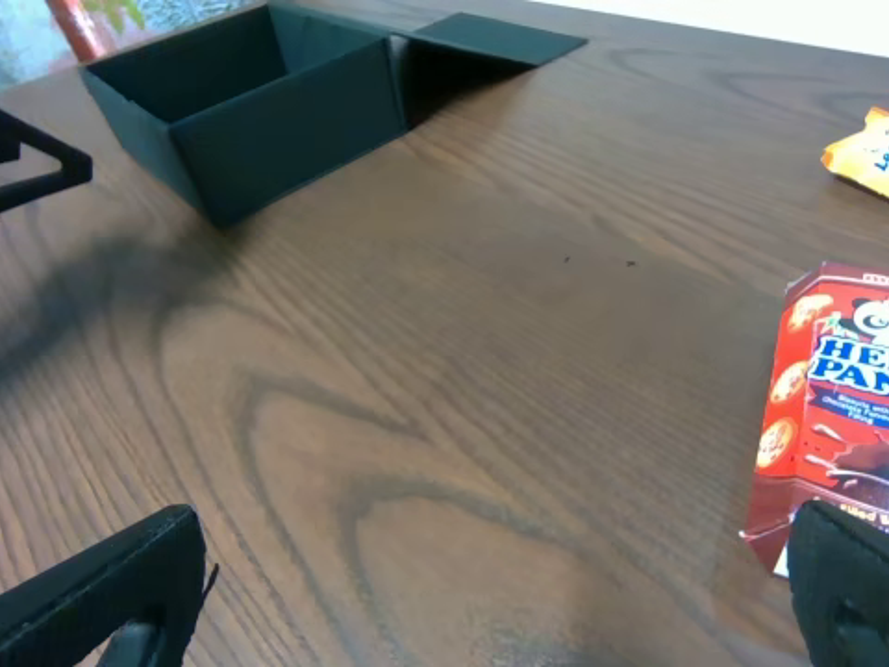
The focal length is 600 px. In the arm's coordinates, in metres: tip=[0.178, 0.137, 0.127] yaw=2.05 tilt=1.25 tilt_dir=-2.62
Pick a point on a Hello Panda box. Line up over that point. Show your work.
Hello Panda box: pixel (876, 428)
Going straight down, the gripper lands: below the picture
Error right in the picture ≈ 0.126 m
Error up in the picture ≈ 0.086 m
Picture right, in the arm's axes = (cos(yaw), sin(yaw)) = (cos(2.05), sin(2.05)) = (-0.461, 0.887)
Picture up, in the arm's axes = (-sin(yaw), cos(yaw)) = (-0.887, -0.461)
Move = error right × picture right + error up × picture up = 0.126 × (-0.461, 0.887) + 0.086 × (-0.887, -0.461) = (-0.134, 0.072) m
Goal = tip + move = (0.178, 0.137) + (-0.134, 0.072) = (0.044, 0.209) m
Distance to move = √((-0.134)² + 0.072²) = 0.152 m
Lined up to begin with (within 0.02 m)? 0.152 ≥ 0.02, so no
